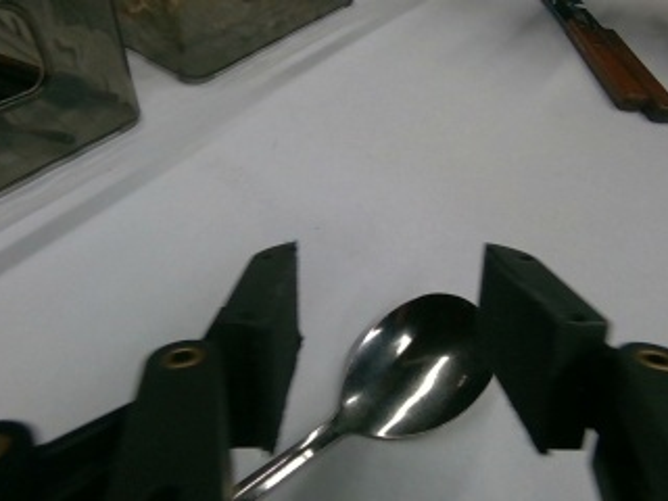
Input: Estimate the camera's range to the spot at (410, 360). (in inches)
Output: 5.4in
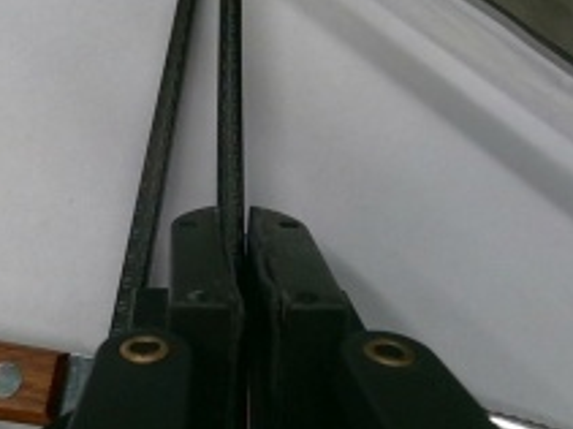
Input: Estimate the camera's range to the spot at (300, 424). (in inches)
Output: 2.9in
